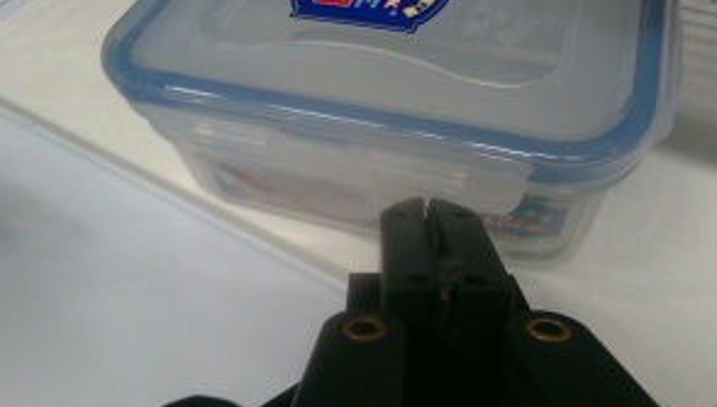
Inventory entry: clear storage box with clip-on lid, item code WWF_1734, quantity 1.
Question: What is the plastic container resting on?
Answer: It is resting on a pale, whitish surface.

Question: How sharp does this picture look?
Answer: The picture is rather soft and grainy, without much crisp detail.

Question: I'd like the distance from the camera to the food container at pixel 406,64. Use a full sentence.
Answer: The food container at pixel 406,64 sits 11.4 centimeters from the camera.

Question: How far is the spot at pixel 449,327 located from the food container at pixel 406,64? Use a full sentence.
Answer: A string stretched from the spot at pixel 449,327 to the food container at pixel 406,64 would measure 6.1 centimeters.

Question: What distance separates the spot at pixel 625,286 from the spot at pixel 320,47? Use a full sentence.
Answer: The spot at pixel 625,286 and the spot at pixel 320,47 sit about 9.3 centimeters from each other.

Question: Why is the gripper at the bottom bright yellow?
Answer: It isn't yellow; the gripper is black.

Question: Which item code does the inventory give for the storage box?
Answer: The inventory gives the item code WWF_1734.

